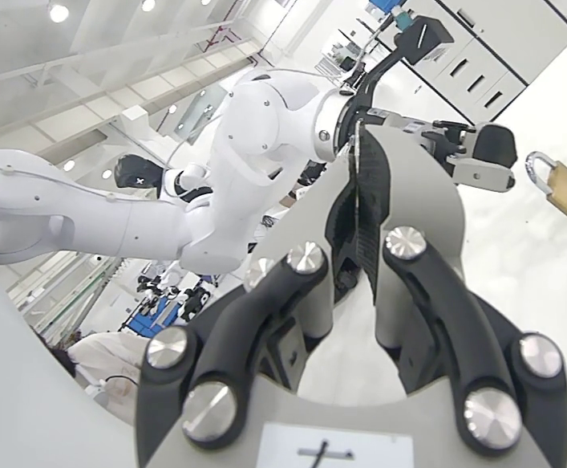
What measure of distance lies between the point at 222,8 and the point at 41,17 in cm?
299.8

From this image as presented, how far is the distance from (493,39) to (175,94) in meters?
5.39

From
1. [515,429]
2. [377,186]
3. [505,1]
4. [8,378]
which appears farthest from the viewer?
[505,1]

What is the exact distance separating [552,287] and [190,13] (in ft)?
22.29

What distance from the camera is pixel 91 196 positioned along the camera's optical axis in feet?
1.77

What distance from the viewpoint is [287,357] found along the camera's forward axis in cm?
8.9

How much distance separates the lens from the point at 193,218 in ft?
1.85

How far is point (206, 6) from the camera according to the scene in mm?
5896

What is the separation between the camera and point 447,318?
0.07 meters

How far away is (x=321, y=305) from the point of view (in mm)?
91

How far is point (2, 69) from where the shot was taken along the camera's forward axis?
412.1 centimetres

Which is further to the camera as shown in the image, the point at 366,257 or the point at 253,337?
the point at 366,257

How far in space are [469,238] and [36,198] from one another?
536mm

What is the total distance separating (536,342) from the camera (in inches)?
2.70

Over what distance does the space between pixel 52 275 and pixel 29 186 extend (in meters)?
5.72

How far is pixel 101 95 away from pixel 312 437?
6415 mm

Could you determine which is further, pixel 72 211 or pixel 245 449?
pixel 72 211

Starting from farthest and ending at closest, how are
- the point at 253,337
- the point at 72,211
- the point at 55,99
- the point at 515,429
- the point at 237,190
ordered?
the point at 55,99 → the point at 72,211 → the point at 237,190 → the point at 253,337 → the point at 515,429

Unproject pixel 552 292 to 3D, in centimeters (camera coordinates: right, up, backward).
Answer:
(21.3, -4.9, -28.8)

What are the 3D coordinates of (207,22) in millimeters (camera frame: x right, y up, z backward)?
(-1307, 3585, -6107)

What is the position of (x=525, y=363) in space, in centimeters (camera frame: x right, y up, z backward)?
(4.2, -2.3, -6.6)

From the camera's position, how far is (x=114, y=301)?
18.035 ft
